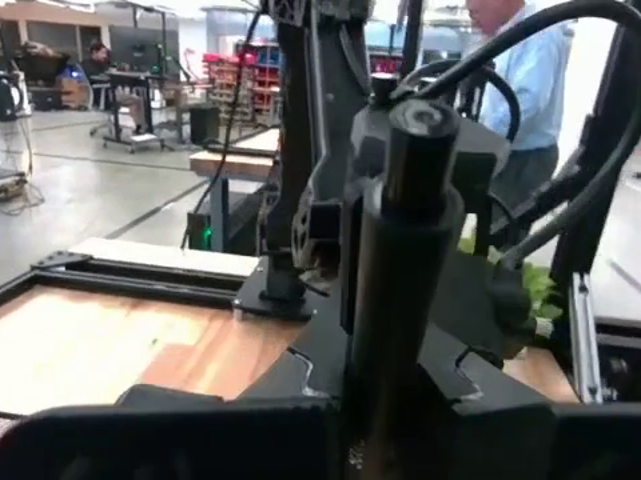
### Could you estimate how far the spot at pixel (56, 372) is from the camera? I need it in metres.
0.481 metres

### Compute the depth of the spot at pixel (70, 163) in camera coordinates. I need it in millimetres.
4005 millimetres

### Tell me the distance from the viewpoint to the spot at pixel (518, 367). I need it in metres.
0.474 metres

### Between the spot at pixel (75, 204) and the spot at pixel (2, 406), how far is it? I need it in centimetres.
344.5 centimetres

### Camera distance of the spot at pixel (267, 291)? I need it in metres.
0.630 metres

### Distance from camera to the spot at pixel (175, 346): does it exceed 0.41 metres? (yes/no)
yes

